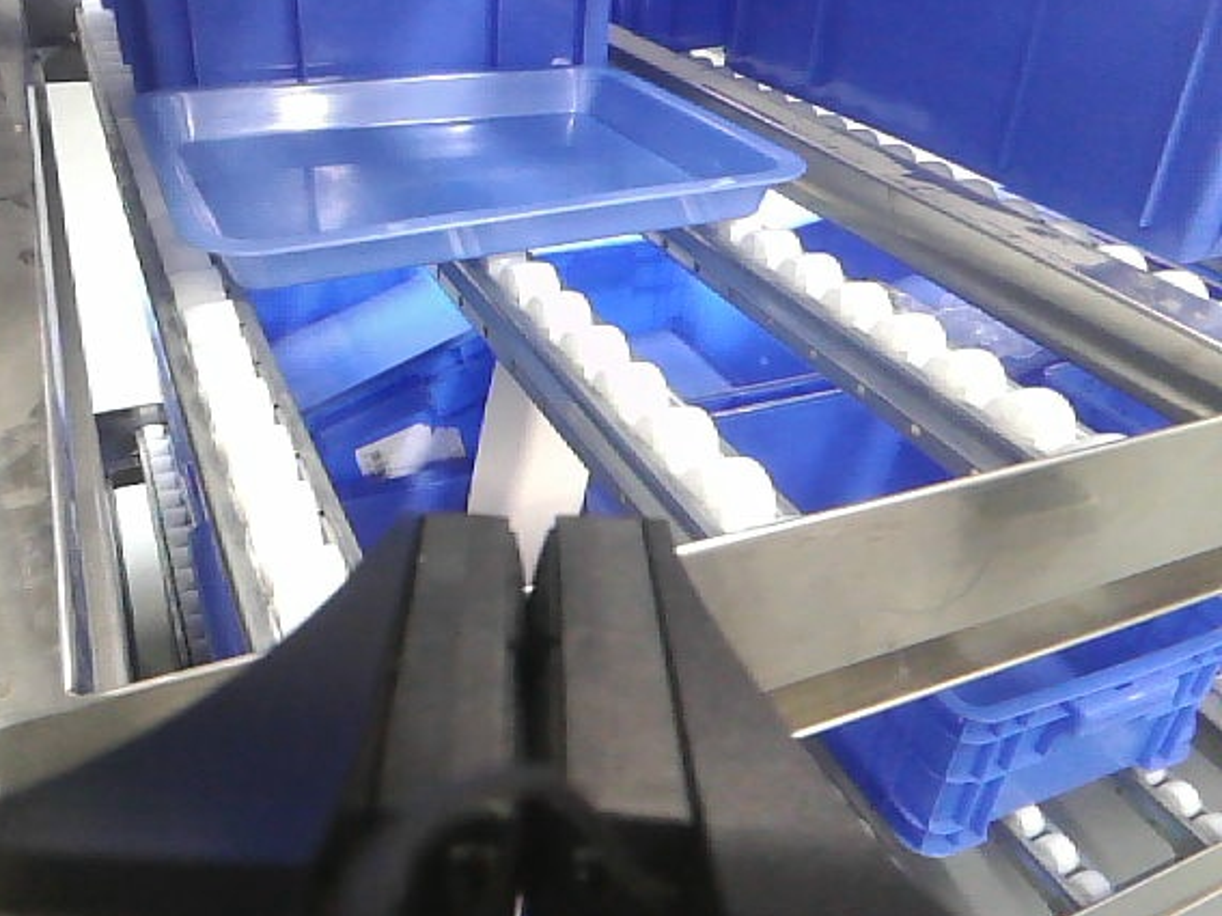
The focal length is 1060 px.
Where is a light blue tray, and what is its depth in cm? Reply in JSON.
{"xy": [457, 160], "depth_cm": 65.8}
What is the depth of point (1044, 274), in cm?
50.0
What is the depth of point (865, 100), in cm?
74.5
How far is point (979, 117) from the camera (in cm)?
65.3
